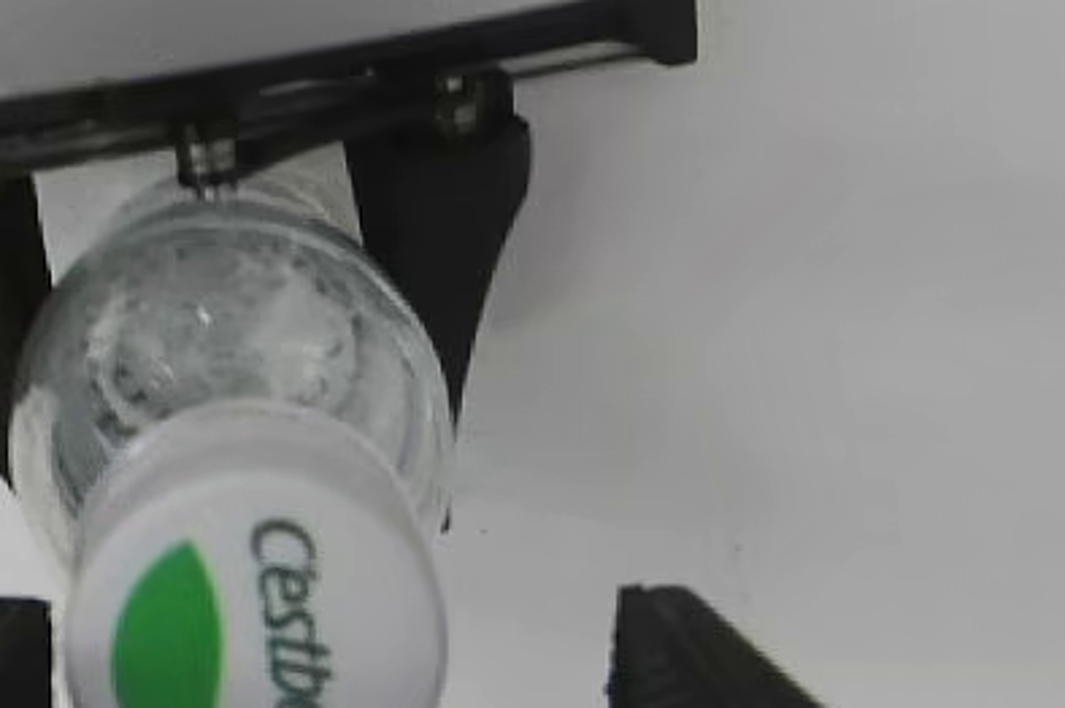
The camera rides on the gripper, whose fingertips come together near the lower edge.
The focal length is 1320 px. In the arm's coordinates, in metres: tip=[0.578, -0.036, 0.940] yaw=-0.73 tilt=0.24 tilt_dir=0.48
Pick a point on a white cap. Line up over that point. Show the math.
White cap: pixel (252, 647)
Spot straight below the gripper: (340, 692)
Gap right in the image ≈ -0.009 m
Gap up in the image ≈ 0.010 m
Image right, in the arm's axes = (cos(yaw), sin(yaw)) = (cos(-0.73), sin(-0.73)) = (0.745, -0.667)
Image up, in the arm's axes = (-sin(yaw), cos(yaw)) = (0.667, 0.745)
Move = gap right × image right + gap up × image up = -0.009 × (0.745, -0.667) + 0.010 × (0.667, 0.745) = (0.000, 0.013) m
Target = tip + move = (0.578, -0.036) + (0.000, 0.013) = (0.578, -0.023) m
Length of the move = √(0.000² + 0.013²) = 0.013 m
Lined up to begin with (within 0.02 m)? 0.013 < 0.02, so yes
